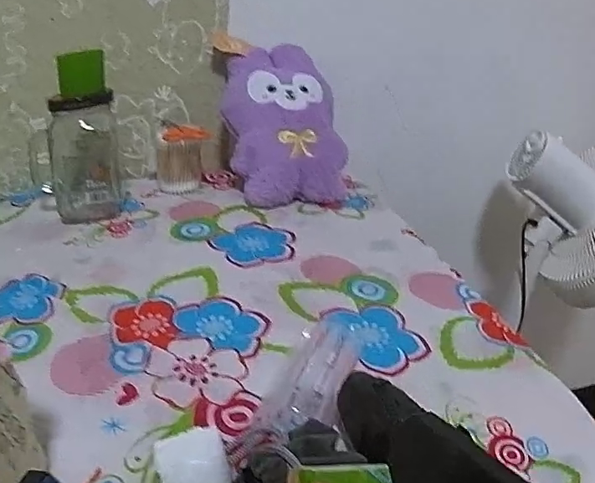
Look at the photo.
depth order the spot at (65, 280) vs the spot at (132, 168) - farther - The spot at (132, 168)
the spot at (266, 414) distance from lens - 11 inches
deeper of the spot at (435, 403) and the spot at (148, 260) - The spot at (148, 260)
the spot at (551, 466) z-depth - 10 inches
sensor-to-spot at (171, 5) distance - 24 inches
the spot at (148, 260) distance from the spot at (266, 414) - 9 inches
